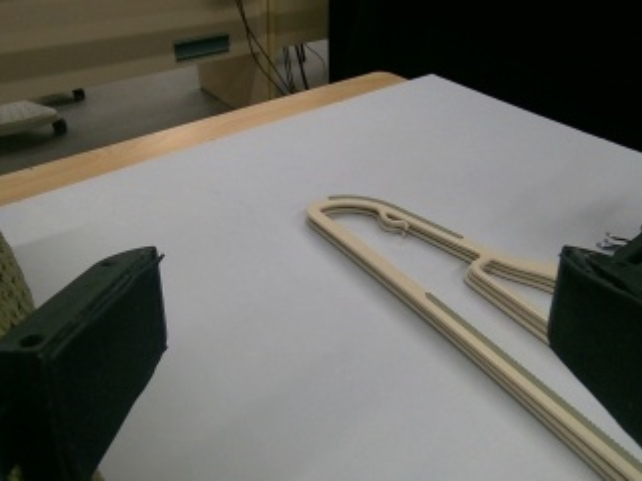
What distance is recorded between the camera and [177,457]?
22.4 cm

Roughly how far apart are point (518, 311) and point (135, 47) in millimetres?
1415

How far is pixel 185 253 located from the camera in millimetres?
346

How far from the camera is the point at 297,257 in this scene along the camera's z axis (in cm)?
35.1

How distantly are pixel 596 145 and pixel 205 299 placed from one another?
50.0cm

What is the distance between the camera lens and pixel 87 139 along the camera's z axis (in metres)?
1.670

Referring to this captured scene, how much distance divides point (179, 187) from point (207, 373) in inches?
8.47

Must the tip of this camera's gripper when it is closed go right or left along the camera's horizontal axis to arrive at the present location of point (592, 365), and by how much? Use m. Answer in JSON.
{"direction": "right", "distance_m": 0.045}

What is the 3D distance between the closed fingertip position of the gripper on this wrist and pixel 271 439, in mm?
161

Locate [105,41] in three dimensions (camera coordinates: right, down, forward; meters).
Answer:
(-0.643, -0.595, 1.275)

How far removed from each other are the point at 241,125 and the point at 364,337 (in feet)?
1.217

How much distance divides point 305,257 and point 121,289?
10.91 inches

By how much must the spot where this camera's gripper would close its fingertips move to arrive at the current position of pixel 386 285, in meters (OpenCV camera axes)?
(0.042, 0.026, 0.214)

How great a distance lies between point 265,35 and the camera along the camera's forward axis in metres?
1.599

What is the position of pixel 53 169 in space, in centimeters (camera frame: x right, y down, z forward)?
(-29.2, -7.7, 46.4)

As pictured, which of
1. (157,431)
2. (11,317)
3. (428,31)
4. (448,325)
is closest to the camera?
(11,317)

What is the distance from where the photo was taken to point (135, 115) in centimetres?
184.2

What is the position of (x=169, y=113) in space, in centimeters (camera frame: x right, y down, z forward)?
(-65.8, -55.3, 187.0)

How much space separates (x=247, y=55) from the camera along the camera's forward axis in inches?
66.59

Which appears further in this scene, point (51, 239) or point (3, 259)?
point (51, 239)

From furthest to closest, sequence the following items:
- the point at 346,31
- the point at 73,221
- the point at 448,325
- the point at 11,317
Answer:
1. the point at 346,31
2. the point at 73,221
3. the point at 448,325
4. the point at 11,317

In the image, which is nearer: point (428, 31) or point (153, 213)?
point (153, 213)

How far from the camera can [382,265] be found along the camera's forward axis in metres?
0.335

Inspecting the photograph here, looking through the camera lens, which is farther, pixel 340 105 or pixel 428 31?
pixel 428 31

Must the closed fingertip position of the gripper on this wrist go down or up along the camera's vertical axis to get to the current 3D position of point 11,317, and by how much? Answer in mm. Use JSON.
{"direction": "down", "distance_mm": 23}

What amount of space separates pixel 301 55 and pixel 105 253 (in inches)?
75.64

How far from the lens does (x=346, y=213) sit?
1.309ft
